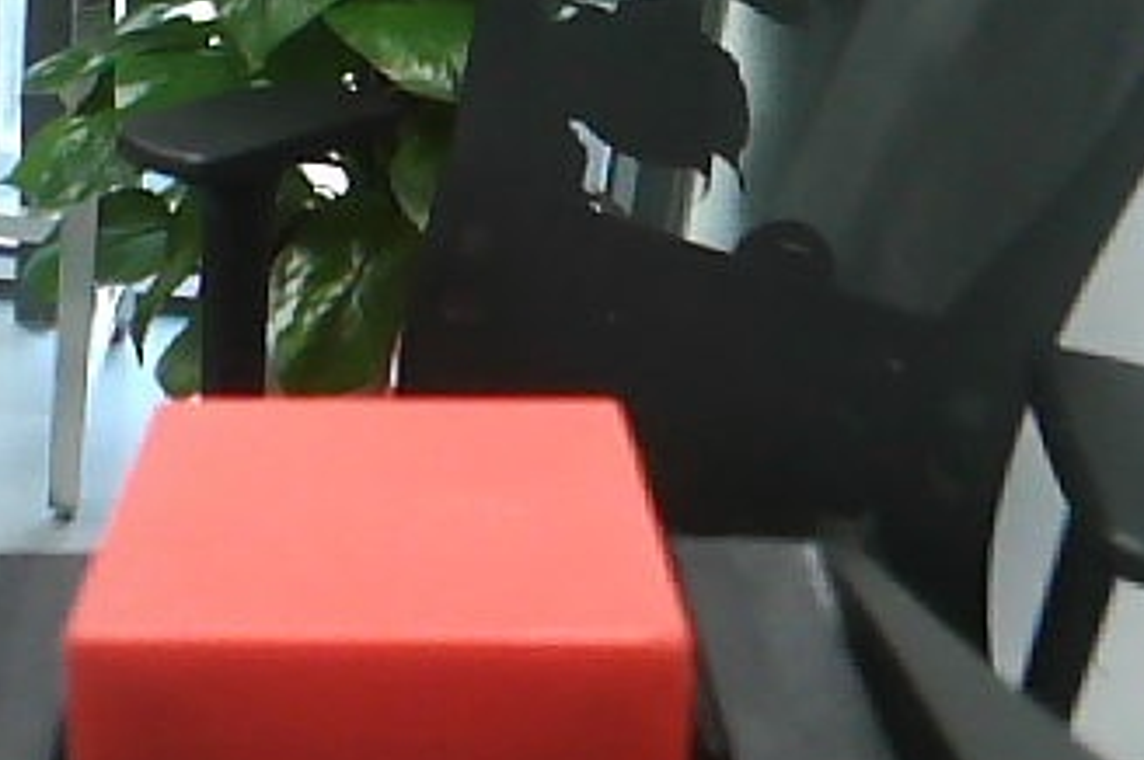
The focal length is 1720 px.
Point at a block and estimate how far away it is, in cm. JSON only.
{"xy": [378, 702], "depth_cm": 8.4}
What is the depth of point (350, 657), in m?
0.084
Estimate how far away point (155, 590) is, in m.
0.087
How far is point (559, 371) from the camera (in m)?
1.235
